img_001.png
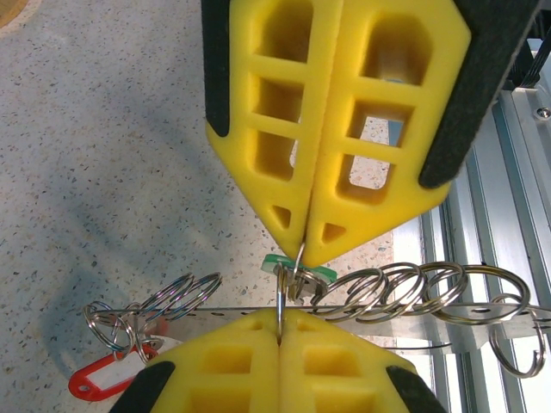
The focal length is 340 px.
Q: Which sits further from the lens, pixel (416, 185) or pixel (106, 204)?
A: Pixel (106, 204).
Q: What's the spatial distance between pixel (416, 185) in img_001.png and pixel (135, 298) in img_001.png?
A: 7.4 inches.
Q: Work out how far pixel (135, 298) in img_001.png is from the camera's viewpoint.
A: 7.9 inches.
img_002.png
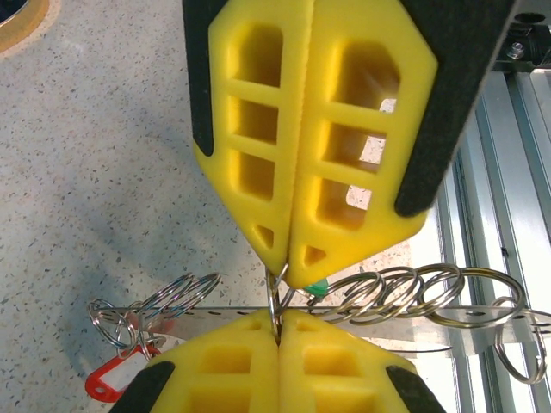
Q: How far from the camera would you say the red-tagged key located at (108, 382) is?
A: 7.3 inches.
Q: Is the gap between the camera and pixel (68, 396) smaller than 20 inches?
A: Yep.
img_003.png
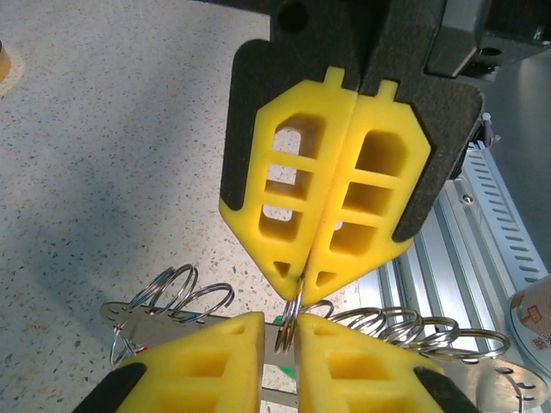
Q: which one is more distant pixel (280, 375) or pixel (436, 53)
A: Pixel (280, 375).
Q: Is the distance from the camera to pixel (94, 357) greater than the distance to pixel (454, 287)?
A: Nope.
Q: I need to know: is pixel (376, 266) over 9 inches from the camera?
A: Nope.
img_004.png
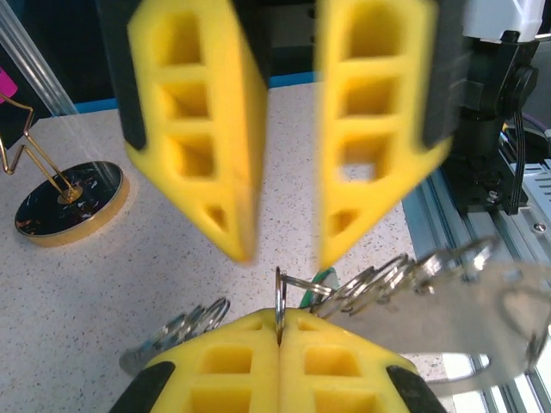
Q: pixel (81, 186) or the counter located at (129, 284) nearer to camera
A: The counter located at (129, 284).
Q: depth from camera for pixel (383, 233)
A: 14.2 inches.
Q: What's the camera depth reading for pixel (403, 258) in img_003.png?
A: 11.2 inches.
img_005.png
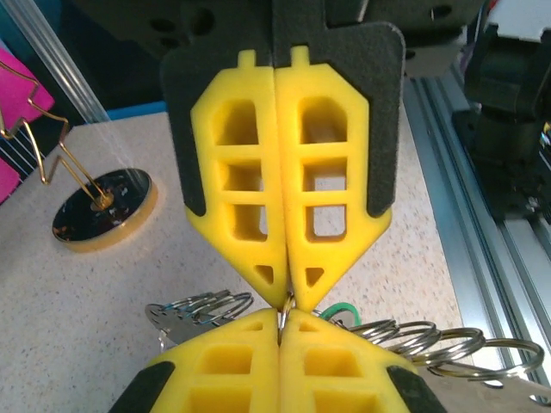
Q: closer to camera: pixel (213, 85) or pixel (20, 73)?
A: Pixel (213, 85).
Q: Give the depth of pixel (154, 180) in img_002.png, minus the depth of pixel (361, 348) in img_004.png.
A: 7.1 inches.
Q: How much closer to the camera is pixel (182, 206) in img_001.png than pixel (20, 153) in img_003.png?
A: 2.6 inches.
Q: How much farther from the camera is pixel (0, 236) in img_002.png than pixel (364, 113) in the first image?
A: 6.6 inches.
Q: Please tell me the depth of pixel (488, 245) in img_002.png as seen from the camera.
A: 8.2 inches.
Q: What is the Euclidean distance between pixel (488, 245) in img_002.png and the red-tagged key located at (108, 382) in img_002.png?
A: 9.5 inches.
